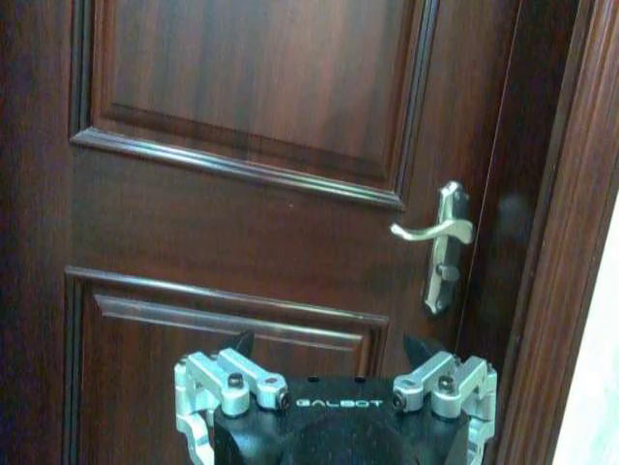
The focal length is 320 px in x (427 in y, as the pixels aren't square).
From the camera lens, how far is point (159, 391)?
0.485 m

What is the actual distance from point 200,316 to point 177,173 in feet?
0.523

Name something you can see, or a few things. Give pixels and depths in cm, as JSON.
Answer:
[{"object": "silver lever handle", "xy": [442, 238], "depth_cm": 47.4}]

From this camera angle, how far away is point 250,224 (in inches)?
18.22

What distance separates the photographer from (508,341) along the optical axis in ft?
1.380

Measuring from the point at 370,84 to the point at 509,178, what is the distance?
217 mm

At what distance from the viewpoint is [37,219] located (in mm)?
429

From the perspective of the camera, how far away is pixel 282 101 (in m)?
0.446

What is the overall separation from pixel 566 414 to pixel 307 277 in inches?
15.42

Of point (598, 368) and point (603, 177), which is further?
point (598, 368)

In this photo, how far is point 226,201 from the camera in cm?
45.5

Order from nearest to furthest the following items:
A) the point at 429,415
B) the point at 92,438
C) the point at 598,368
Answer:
1. the point at 429,415
2. the point at 598,368
3. the point at 92,438

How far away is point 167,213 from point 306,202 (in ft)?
0.644

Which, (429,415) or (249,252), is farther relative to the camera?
(249,252)

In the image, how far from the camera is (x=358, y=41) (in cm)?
44.6

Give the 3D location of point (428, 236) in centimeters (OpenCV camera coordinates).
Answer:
(15.9, 0.2, 44.2)

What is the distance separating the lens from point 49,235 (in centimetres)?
43.4

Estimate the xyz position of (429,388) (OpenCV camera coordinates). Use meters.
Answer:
(0.056, 0.056, 0.154)
